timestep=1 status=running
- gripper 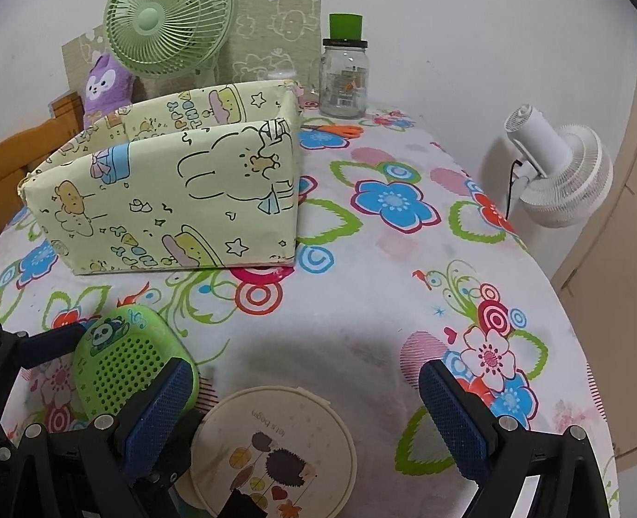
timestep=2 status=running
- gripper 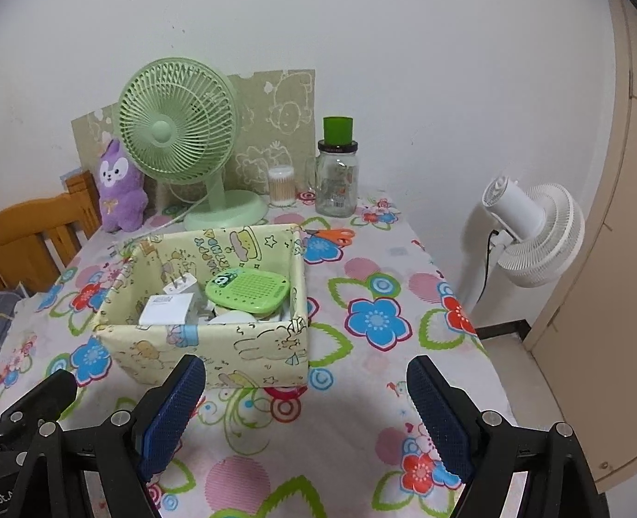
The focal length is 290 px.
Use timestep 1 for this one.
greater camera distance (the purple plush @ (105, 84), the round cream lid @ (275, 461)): the purple plush
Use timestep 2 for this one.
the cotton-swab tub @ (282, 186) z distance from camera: 56.2 centimetres
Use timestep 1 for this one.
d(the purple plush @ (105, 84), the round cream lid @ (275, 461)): 64.6 centimetres
